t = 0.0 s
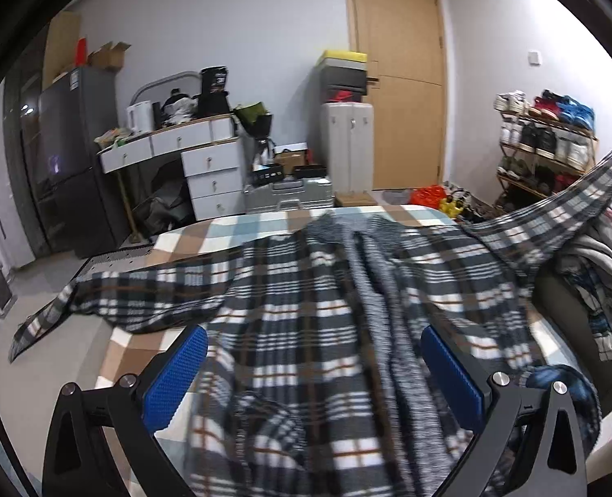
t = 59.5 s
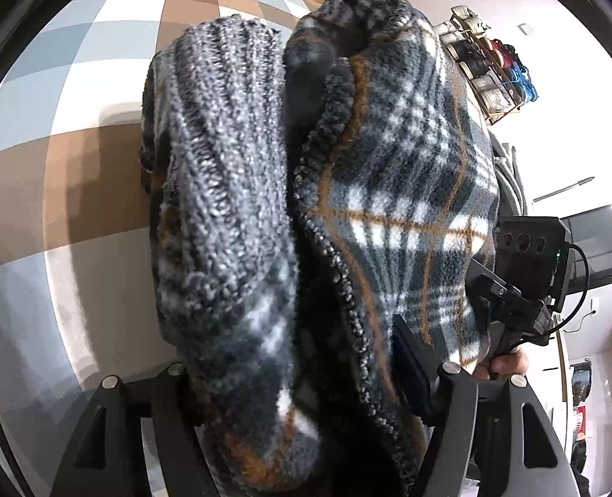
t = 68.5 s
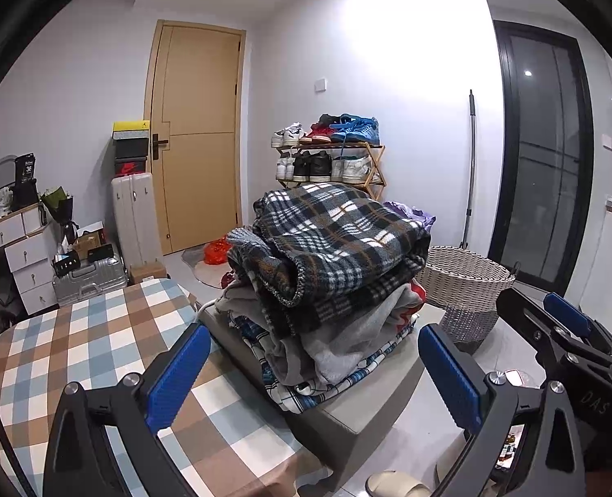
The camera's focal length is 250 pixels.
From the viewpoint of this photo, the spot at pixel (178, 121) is 1673mm away.
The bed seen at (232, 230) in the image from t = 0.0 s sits 498mm from the camera.
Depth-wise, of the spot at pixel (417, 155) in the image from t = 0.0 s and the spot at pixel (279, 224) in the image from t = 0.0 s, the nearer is the spot at pixel (279, 224) in the image from t = 0.0 s.
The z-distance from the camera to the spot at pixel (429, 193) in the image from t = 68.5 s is 1178mm.
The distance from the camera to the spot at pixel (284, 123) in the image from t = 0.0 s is 1449mm.
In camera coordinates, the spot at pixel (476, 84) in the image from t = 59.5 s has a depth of 934mm.
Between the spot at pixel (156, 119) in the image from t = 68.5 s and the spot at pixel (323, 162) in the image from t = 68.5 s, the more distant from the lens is the spot at pixel (156, 119) in the image from t = 68.5 s.
